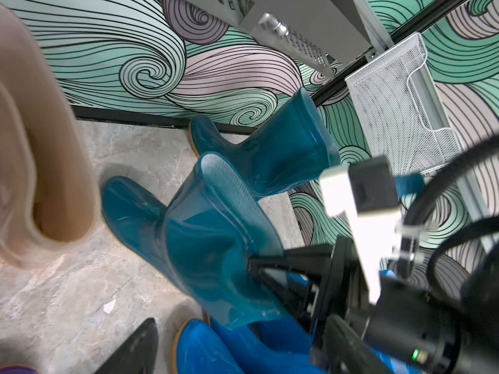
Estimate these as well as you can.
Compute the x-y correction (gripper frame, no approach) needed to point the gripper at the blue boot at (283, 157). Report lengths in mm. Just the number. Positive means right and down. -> (79, 44)
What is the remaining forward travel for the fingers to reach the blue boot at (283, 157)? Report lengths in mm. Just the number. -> 356
